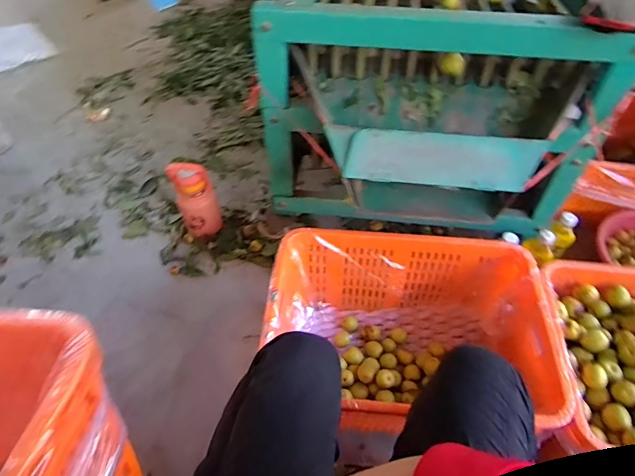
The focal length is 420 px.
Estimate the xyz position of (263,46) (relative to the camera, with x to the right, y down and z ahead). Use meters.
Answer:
(-0.101, -0.361, 0.799)

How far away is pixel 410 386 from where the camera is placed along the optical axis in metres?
0.930

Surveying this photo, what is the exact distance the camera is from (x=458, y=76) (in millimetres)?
854

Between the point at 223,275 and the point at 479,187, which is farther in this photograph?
the point at 223,275

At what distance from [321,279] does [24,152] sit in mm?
1102

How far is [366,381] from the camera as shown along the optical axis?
2.982ft

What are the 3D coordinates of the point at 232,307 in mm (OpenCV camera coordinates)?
(-221, 183, 1107)

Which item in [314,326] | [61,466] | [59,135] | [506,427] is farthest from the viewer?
[59,135]

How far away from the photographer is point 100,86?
5.857 feet

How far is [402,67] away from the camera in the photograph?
892mm

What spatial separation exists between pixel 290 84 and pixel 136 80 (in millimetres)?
1272

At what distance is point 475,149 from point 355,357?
20.18 inches

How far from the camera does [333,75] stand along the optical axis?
89.6cm

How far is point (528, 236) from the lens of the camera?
1056 mm

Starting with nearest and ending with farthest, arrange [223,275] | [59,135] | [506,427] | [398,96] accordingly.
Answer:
[506,427], [398,96], [223,275], [59,135]

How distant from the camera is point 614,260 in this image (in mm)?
1074

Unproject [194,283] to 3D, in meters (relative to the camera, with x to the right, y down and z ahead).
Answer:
(-0.336, 0.123, 1.161)

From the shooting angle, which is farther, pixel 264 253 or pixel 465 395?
pixel 264 253

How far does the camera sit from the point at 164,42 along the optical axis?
6.754ft

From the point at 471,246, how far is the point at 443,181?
0.679 feet

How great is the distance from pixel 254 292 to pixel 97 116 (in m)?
1.006

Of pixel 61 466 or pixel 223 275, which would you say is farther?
pixel 223 275

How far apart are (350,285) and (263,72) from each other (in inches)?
20.42
